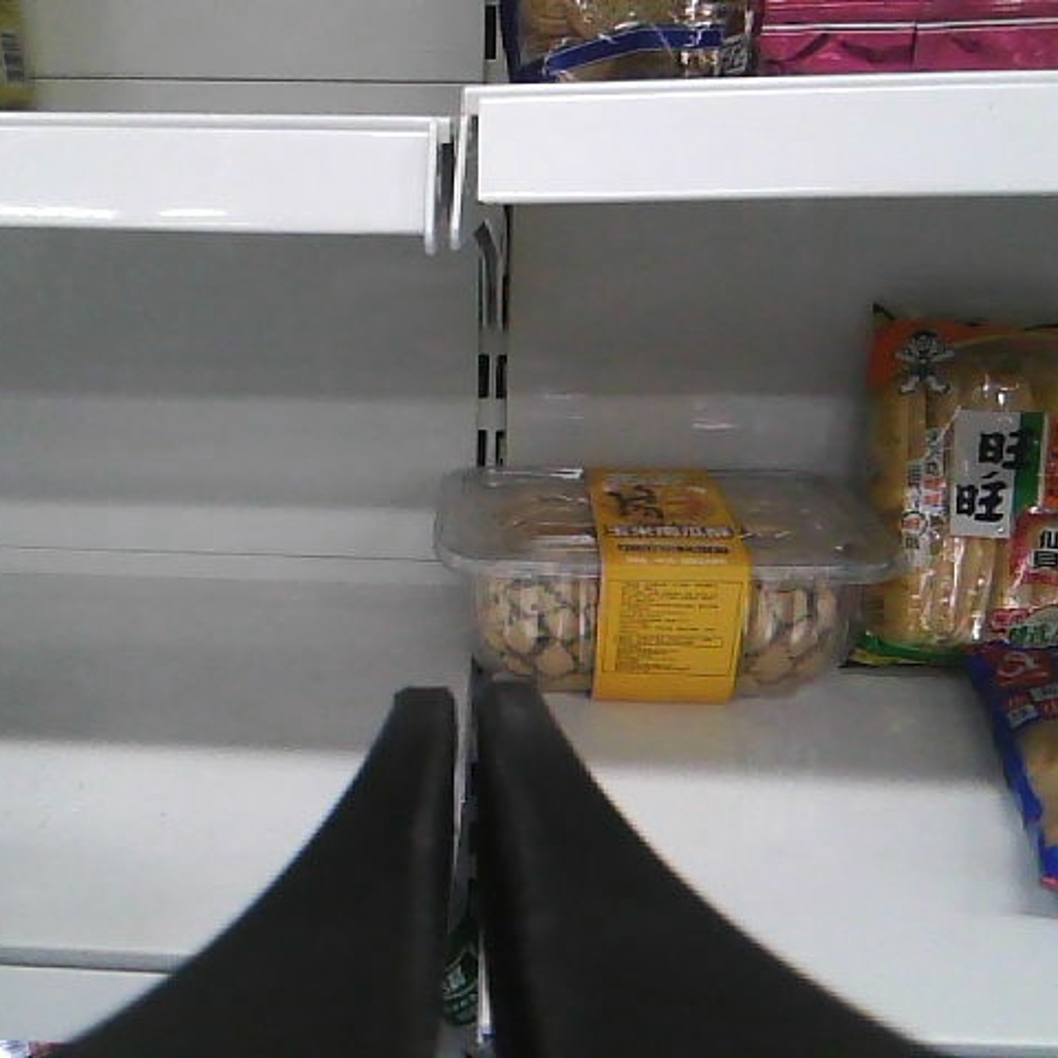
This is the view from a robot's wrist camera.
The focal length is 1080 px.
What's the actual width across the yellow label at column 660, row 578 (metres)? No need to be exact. 0.07 m
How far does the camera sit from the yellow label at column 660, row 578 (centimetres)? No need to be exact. 53 cm
